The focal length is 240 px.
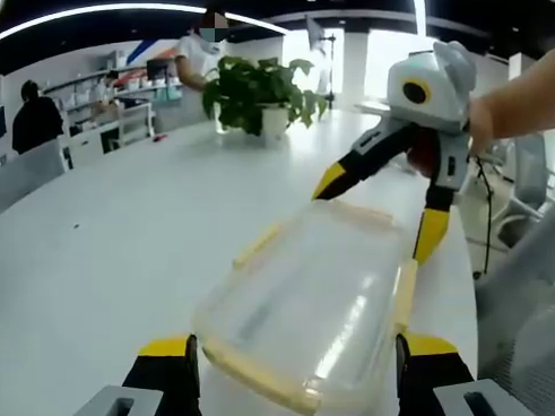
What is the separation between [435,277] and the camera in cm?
22.5

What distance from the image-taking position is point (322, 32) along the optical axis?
1694 millimetres

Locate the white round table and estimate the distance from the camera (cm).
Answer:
(98, 257), 25.7 cm

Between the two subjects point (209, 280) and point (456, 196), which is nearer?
point (456, 196)

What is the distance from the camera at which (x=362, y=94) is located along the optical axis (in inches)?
179.85

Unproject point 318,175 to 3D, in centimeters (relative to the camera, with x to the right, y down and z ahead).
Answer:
(8.2, -6.6, 48.1)

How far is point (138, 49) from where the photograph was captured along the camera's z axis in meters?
3.537

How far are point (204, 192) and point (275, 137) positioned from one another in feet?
1.044

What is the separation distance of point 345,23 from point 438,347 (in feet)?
18.990

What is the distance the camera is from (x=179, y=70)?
114.4 cm

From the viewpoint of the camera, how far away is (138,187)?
1.497 feet

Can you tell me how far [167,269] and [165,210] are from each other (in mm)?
146

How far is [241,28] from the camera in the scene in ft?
14.974

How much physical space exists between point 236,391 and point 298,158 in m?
0.522

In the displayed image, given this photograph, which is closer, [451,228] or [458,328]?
[458,328]

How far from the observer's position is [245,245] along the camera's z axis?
0.285 metres

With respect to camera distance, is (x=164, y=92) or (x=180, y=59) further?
(x=164, y=92)

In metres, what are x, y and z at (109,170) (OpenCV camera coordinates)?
(-0.516, -0.123, 0.593)
